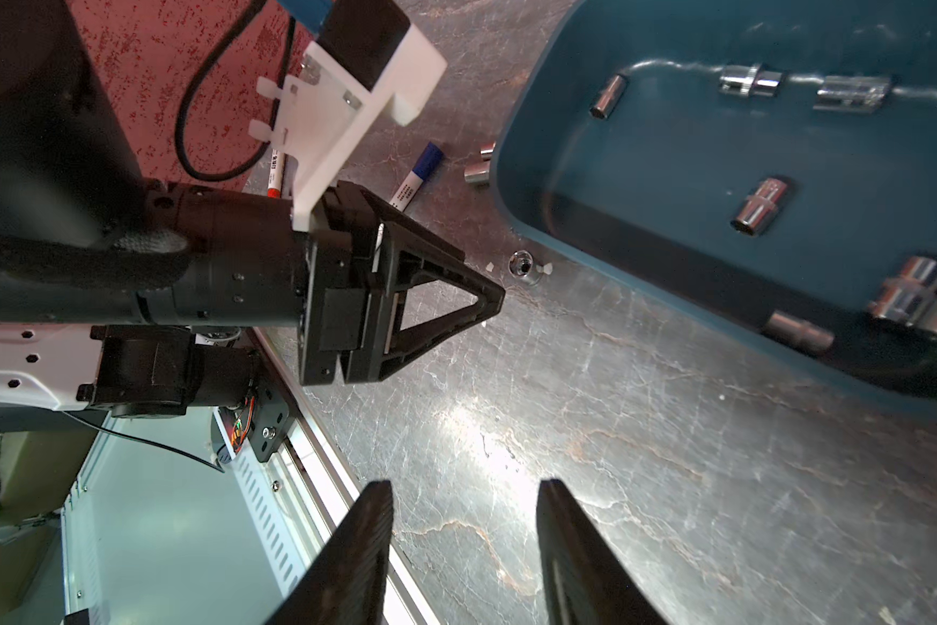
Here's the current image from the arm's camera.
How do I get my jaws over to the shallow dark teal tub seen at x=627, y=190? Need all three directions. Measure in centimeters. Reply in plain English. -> 11 cm to the right, 4 cm up and 19 cm forward in the gripper frame.
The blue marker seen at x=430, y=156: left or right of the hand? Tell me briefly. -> Left for the blue marker seen at x=430, y=156.
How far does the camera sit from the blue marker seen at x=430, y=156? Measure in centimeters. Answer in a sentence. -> It's about 35 cm away.
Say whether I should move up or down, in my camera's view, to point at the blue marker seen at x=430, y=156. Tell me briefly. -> Up, in its own frame.
